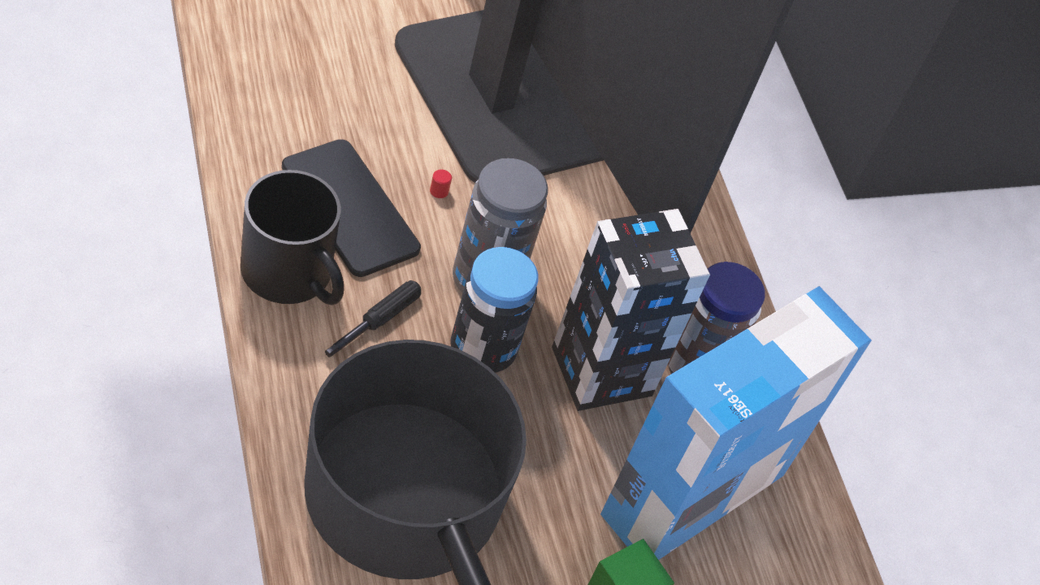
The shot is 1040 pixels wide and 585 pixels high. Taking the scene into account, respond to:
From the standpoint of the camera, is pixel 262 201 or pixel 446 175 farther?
pixel 446 175

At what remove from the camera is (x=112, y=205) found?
97.83 inches

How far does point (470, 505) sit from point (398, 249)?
26.6 cm

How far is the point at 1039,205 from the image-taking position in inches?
113.31

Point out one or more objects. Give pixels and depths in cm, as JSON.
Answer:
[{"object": "mug", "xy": [291, 219], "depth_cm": 140.6}, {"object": "phone", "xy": [362, 209], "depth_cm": 144.5}]

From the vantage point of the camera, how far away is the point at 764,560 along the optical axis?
1.315 m

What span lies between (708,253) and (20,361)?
1214 millimetres

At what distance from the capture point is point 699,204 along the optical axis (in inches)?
50.78

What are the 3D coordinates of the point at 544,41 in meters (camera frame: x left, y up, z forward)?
(-0.023, 0.236, 1.460)

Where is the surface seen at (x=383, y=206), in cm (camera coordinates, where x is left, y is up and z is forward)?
(12.7, 8.0, 145.2)

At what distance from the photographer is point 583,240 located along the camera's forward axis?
58.43 inches

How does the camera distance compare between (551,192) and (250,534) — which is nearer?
(551,192)

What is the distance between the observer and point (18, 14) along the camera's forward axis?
8.812 feet

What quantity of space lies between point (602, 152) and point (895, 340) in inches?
53.12

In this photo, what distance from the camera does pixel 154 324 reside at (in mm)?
2368

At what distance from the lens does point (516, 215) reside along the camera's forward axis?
1.313 m

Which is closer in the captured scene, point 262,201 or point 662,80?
point 662,80

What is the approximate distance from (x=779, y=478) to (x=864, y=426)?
46.69 inches
